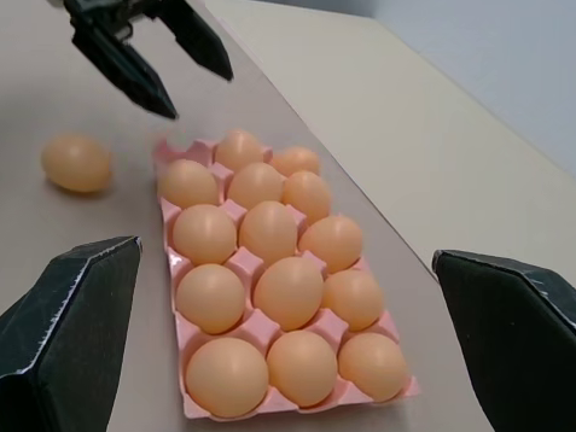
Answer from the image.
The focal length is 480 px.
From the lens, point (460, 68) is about 80.8 cm away.
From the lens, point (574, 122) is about 67.3 cm away.
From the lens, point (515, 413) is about 7.8 cm away.
